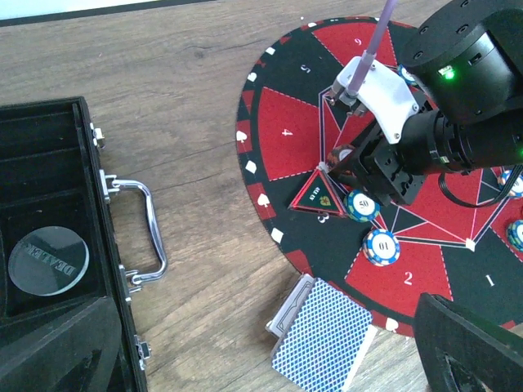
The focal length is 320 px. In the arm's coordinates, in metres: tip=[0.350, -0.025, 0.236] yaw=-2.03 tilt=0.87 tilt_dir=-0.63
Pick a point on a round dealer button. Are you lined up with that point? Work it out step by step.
Round dealer button: at (47, 259)
Where the gripper would land if lowered straight down: (218, 332)
Gap right in the image ≈ -0.154 m
Gap up in the image ≈ 0.058 m
Image right, in the arm's axes = (cos(yaw), sin(yaw)) = (cos(-2.03), sin(-2.03)) = (-0.443, -0.896)
Image up, in the arm's axes = (-sin(yaw), cos(yaw)) = (0.896, -0.443)
Move = gap right × image right + gap up × image up = -0.154 × (-0.443, -0.896) + 0.058 × (0.896, -0.443) = (0.120, 0.112) m
New position = tip + move = (0.350, -0.025) + (0.120, 0.112) = (0.470, 0.087) m
Distance to move = √(0.120² + 0.112²) = 0.164 m
Lined up (within 0.02 m)? 0.164 ≥ 0.02, so no
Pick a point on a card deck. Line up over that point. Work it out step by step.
Card deck: at (320, 338)
Where the gripper would land if lowered straight down: (218, 332)
Gap right in the image ≈ 0.086 m
Gap up in the image ≈ -0.005 m
Image right, in the arm's axes = (cos(yaw), sin(yaw)) = (cos(-2.03), sin(-2.03)) = (-0.443, -0.896)
Image up, in the arm's axes = (-sin(yaw), cos(yaw)) = (0.896, -0.443)
Move = gap right × image right + gap up × image up = 0.086 × (-0.443, -0.896) + (-0.005) × (0.896, -0.443) = (-0.043, -0.075) m
New position = tip + move = (0.350, -0.025) + (-0.043, -0.075) = (0.307, -0.100) m
Distance to move = √((-0.043)² + (-0.075)²) = 0.086 m
Lined up to begin with (within 0.02 m)? 0.086 ≥ 0.02, so no
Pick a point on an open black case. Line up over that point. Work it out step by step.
Open black case: at (49, 155)
Where the gripper would land if lowered straight down: (218, 332)
Gap right in the image ≈ -0.171 m
Gap up in the image ≈ 0.155 m
Image right, in the arm's axes = (cos(yaw), sin(yaw)) = (cos(-2.03), sin(-2.03)) = (-0.443, -0.896)
Image up, in the arm's axes = (-sin(yaw), cos(yaw)) = (0.896, -0.443)
Move = gap right × image right + gap up × image up = -0.171 × (-0.443, -0.896) + 0.155 × (0.896, -0.443) = (0.215, 0.085) m
New position = tip + move = (0.350, -0.025) + (0.215, 0.085) = (0.565, 0.060) m
Distance to move = √(0.215² + 0.085²) = 0.231 m
Lined up to begin with (within 0.02 m)? 0.231 ≥ 0.02, so no
